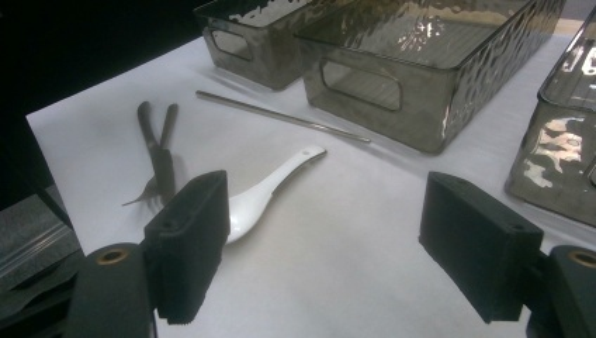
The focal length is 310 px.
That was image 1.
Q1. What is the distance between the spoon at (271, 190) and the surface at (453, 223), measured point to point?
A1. 16.6 centimetres

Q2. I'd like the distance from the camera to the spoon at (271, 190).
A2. 23.7 centimetres

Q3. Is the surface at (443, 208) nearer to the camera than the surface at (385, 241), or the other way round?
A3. the surface at (443, 208)

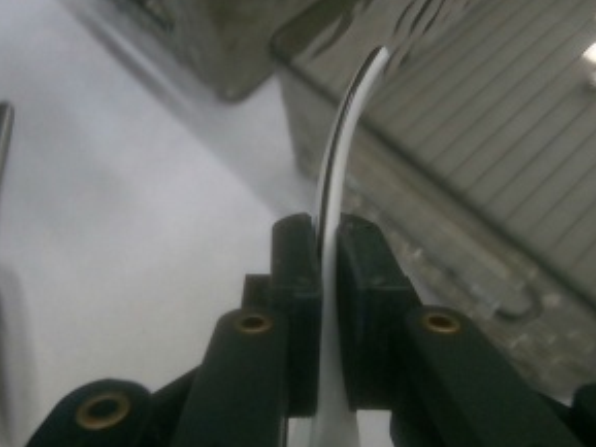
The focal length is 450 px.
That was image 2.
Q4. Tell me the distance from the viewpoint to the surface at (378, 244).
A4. 8.8 centimetres

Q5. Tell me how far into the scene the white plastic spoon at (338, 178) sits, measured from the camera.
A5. 9.8 centimetres

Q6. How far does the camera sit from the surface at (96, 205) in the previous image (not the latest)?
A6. 27.9 centimetres

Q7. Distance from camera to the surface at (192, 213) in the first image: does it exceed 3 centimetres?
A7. yes

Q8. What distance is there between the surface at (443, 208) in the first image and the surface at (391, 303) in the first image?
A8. 10.9 centimetres

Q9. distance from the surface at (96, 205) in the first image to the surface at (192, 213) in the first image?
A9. 26.3 centimetres

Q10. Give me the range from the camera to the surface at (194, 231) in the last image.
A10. 20.8 centimetres

